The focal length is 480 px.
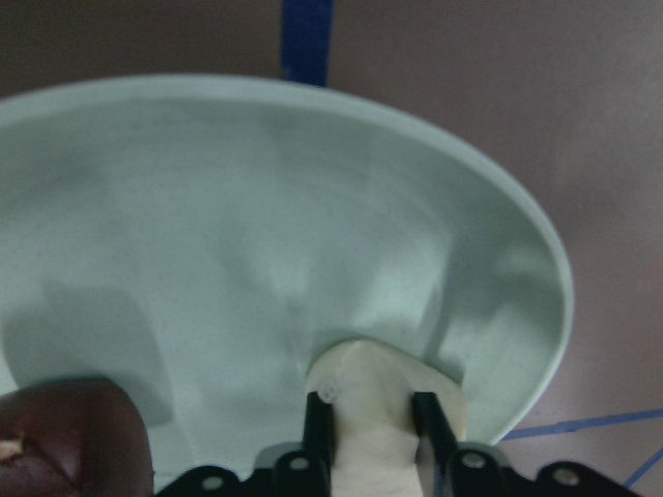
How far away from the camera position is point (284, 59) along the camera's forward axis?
0.10 metres

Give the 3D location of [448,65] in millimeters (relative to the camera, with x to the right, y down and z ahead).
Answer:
(25, -40, 105)

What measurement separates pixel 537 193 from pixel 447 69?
0.05m

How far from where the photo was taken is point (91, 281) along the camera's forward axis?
120mm

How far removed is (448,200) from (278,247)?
4.4 centimetres

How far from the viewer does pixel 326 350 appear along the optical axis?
157 mm

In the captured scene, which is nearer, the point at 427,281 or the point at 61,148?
the point at 61,148

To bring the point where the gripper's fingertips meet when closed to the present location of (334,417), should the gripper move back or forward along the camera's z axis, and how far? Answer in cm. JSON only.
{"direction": "back", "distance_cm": 1.9}

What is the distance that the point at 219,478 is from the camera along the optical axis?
0.10 metres

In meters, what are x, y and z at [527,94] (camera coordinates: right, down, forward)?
(0.046, -0.037, 0.113)

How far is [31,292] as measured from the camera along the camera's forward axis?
119 mm

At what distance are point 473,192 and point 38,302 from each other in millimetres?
109

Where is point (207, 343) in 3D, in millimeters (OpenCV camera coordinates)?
(-38, 28, 145)

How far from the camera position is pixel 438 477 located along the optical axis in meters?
0.12

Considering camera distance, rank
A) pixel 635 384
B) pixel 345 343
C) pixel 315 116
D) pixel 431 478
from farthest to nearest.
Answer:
pixel 635 384 → pixel 345 343 → pixel 431 478 → pixel 315 116

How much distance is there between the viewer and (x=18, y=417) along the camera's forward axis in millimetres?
114

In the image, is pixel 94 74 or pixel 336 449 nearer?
pixel 94 74

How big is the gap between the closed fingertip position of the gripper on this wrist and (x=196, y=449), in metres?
0.07

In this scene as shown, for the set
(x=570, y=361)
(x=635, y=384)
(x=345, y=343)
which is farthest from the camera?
(x=635, y=384)

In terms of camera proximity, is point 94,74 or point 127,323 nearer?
point 94,74

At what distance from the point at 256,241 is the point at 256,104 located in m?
0.05

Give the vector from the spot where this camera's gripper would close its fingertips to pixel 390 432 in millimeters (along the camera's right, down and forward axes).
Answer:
(4, -5, -21)

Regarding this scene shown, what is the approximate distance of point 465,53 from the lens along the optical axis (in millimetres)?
104

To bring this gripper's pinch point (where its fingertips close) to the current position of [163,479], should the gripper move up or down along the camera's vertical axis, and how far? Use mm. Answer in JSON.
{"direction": "down", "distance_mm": 34}

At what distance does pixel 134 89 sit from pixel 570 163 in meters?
0.11

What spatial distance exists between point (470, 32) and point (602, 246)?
9.2 centimetres

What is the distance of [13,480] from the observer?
109mm
